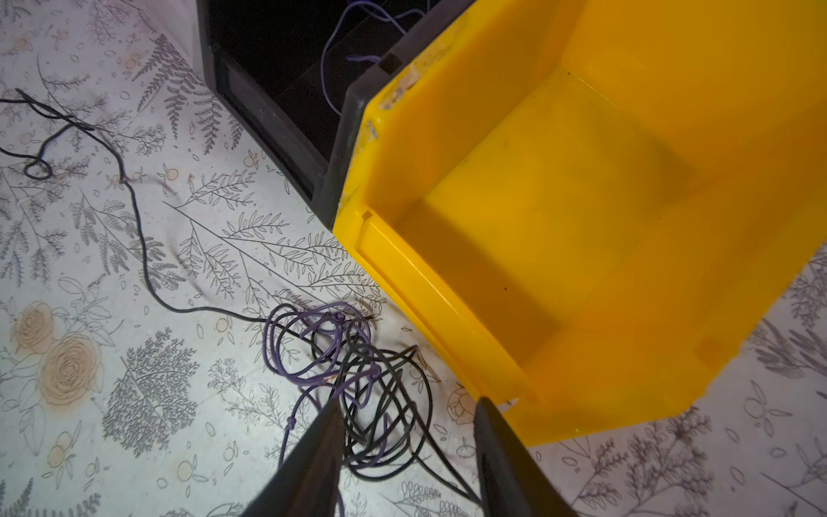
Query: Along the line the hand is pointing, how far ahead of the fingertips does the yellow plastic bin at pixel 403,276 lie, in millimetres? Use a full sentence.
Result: The axial distance from the jaws to the yellow plastic bin at pixel 403,276 is 47 millimetres.
